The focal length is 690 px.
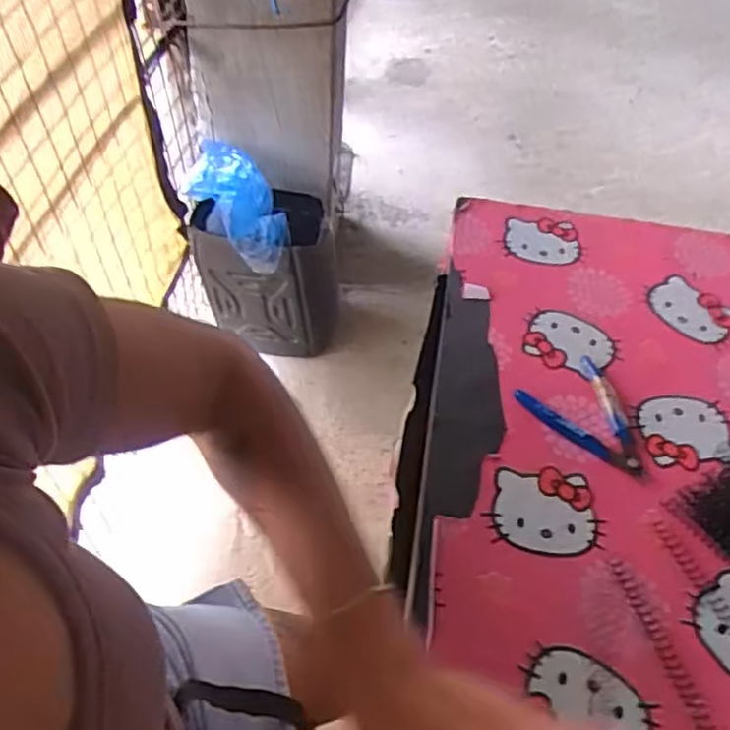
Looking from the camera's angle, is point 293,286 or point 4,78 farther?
point 293,286

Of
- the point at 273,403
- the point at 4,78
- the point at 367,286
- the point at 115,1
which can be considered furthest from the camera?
the point at 367,286

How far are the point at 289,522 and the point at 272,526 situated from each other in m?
0.012

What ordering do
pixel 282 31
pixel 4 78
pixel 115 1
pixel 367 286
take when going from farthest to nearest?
pixel 367 286 > pixel 282 31 > pixel 115 1 > pixel 4 78

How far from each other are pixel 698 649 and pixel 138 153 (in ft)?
4.040

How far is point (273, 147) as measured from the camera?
159.9 centimetres

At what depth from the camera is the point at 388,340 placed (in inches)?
72.89

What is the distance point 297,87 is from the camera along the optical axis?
1.470 metres

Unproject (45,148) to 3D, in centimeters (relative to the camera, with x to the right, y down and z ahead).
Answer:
(-47.1, -32.0, 101.7)

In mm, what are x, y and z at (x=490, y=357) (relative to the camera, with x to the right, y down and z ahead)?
(114, -7, 625)

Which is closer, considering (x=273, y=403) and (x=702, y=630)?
(x=273, y=403)

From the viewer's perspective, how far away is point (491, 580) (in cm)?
49.6

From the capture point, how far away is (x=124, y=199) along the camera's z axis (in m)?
1.291

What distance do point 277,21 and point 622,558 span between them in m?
1.211

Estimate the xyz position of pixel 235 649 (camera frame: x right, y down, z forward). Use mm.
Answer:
(-127, 280, 677)

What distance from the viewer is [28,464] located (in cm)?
27.4

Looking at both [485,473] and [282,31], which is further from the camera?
[282,31]

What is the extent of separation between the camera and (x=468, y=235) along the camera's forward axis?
735 millimetres

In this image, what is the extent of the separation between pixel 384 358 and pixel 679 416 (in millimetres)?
1174

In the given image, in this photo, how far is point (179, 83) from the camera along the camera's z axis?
148.4cm

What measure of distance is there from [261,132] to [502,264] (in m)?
1.042

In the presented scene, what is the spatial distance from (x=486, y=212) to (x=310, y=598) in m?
0.476

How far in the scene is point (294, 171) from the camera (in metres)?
1.630
